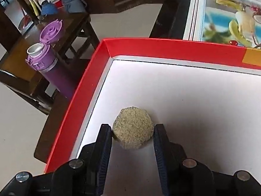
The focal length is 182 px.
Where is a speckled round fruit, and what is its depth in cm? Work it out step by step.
Position in the image: (133, 132)
Edge pixels: (126, 149), (140, 108)
Size in pixels = sqrt((140 - 126)^2 + (149 - 108)^2) = 43 px
True size ≈ 2.9 cm
Distance from the camera = focal length * true size / size in pixels = 182 * 2.9 / 43 = 12.3 cm
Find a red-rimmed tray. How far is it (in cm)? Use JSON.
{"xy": [87, 89], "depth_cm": 14.6}
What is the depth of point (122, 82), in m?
0.163
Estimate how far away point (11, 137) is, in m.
1.075
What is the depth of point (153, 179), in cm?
11.4
